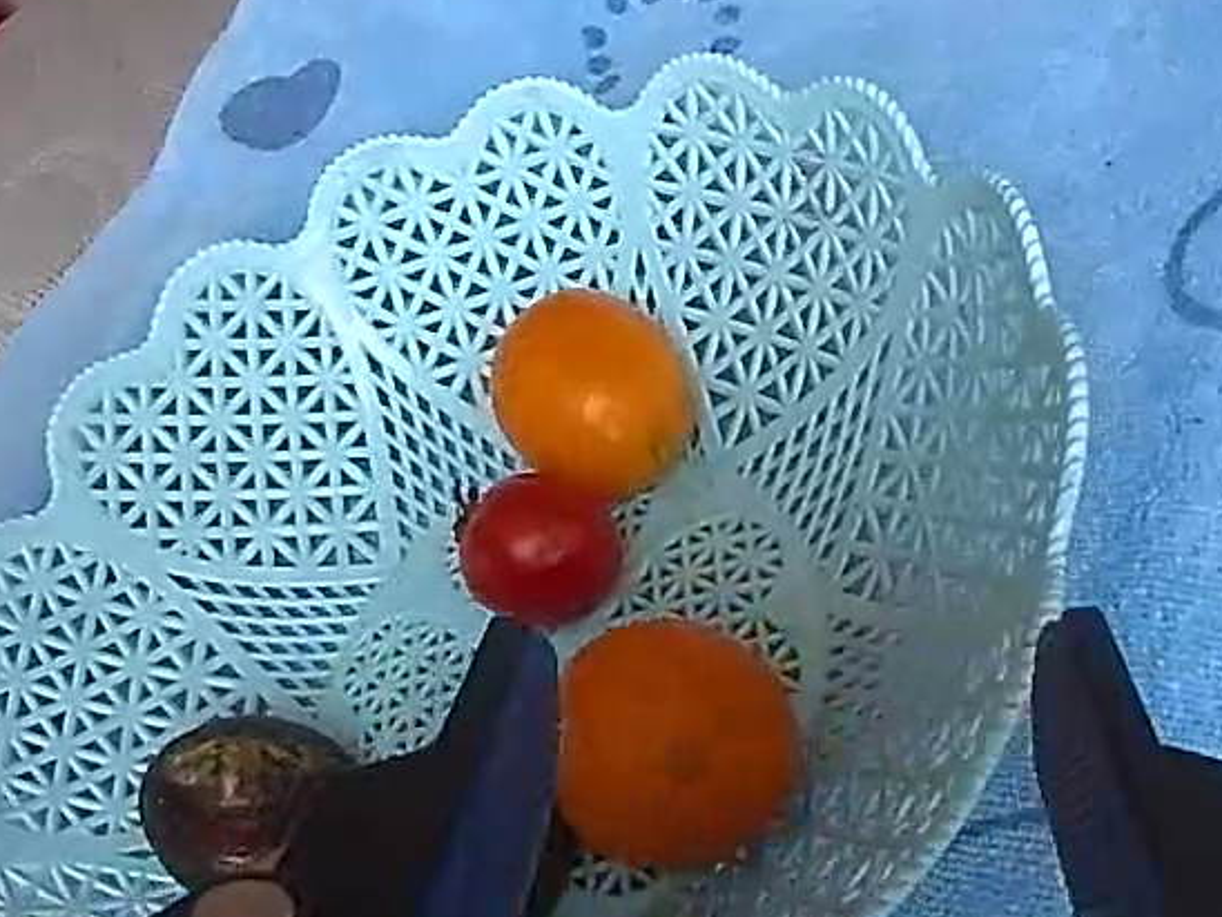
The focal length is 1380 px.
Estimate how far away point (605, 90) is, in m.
0.364
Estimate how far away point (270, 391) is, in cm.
28.4
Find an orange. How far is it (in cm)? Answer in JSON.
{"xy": [676, 724], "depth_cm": 18.8}
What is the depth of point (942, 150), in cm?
30.2
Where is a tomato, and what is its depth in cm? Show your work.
Pixel: (540, 554)
Opposite edges: (463, 521), (617, 581)
Size in the image = √((617 − 463)² + (581 − 521)²) = 165 px
Physical size ≈ 2.9 cm
Distance from the camera = focal length × physical size / size in the image = 1380 × 2.9 / 165 = 24.3 cm
